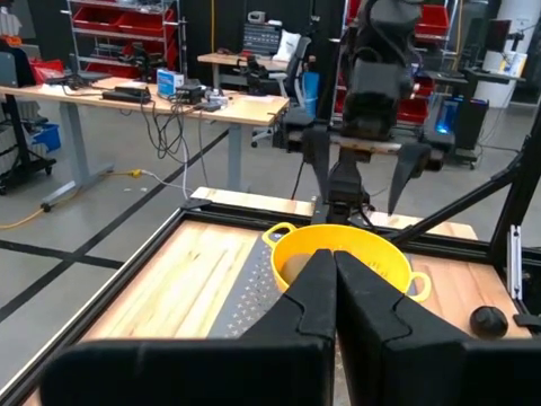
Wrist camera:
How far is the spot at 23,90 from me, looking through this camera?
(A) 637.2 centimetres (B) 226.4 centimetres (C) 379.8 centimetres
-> B
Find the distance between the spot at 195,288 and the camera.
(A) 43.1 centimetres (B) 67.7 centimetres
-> B
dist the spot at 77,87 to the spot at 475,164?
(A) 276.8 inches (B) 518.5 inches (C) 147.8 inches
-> C
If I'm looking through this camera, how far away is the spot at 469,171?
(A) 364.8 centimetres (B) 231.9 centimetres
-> A
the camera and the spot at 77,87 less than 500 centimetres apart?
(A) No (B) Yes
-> B
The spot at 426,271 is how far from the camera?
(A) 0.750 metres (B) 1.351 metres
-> A
